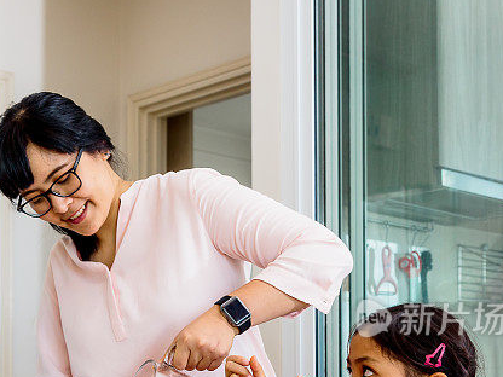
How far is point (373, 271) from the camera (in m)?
2.582
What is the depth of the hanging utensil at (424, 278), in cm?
243.9
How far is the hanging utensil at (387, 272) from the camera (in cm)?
253.9
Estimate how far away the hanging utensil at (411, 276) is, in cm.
247.9
